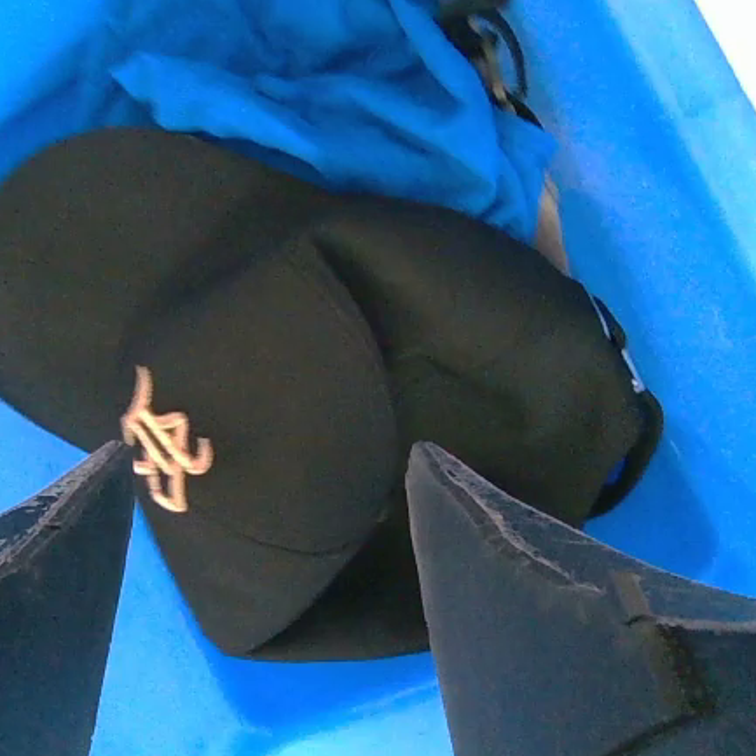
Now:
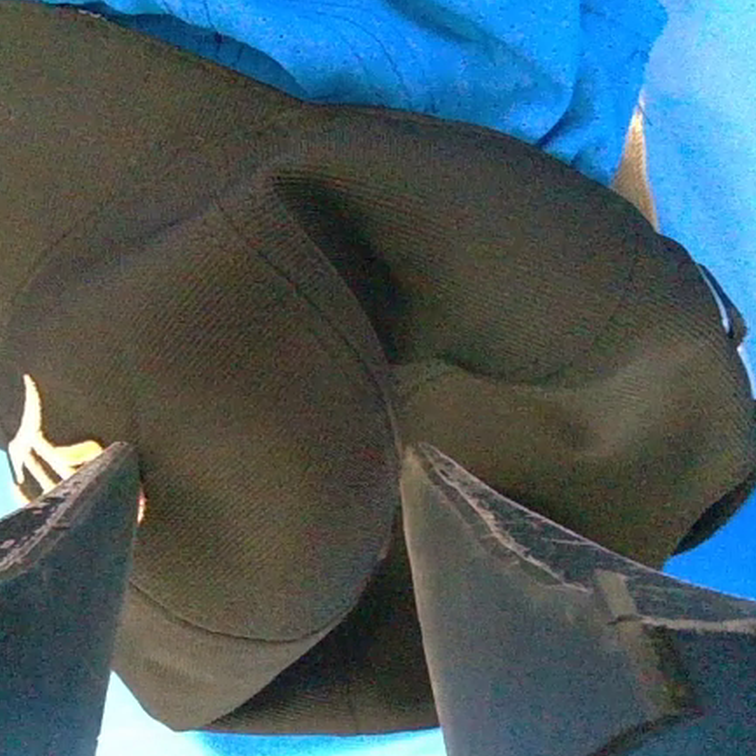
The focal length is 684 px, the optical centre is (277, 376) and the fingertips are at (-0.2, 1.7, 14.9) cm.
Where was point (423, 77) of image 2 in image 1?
[404, 176]
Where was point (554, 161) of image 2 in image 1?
[490, 229]
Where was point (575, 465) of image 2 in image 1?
[521, 440]
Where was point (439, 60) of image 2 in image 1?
[413, 166]
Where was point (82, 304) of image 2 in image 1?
[179, 320]
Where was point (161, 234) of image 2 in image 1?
[234, 275]
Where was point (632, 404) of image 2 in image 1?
[555, 395]
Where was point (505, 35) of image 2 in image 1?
[453, 153]
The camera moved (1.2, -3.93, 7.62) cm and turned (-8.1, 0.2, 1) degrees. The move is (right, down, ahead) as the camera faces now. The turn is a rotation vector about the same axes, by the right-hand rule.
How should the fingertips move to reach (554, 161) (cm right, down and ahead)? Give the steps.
Same point in image 1: (490, 229)
Lens distortion: small
Corrected for the turn = (490, 229) rotated by (8.1, -0.2, -1) degrees = (493, 120)
Shift in x = 493 − 554 = -61 px
Pixels from centre = 493 − 277 = 216 px
Depth = (focal length × move right − pixels from centre × move ahead) / shift = (684 × 1.2 − 216 × 7.62) / (-61) = (820.8 − 1645.92) / (-61) = -825.12 / (-61) = 13.5 cm
Right of the camera = (x − centre x) × depth / focal length = (554 − 277) × 13.5 / 684 = 5.5 cm
Down from the camera = (y − centre y) × depth / focal length = (161 − 376) × 13.5 / 684 = -4.2 cm
From the fingertips = (right, down, depth) − fingertips = (5.5, -4.2, 13.5) − (-0.2, 1.7, 14.9) = (5.7, -5.9, -1.4) cm
Would closing now pinch that exact spot? no
